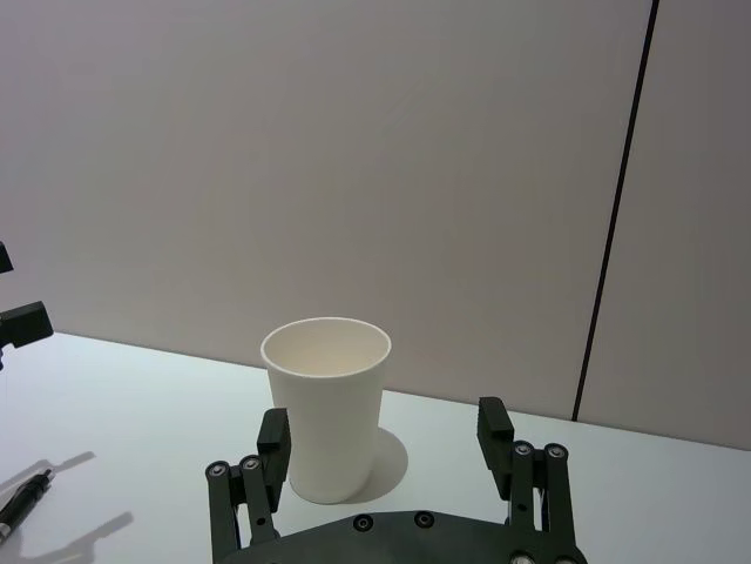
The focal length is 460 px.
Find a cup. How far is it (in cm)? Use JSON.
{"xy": [326, 405], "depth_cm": 29.6}
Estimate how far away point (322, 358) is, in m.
0.361
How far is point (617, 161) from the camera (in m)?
0.333
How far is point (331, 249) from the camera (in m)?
0.429
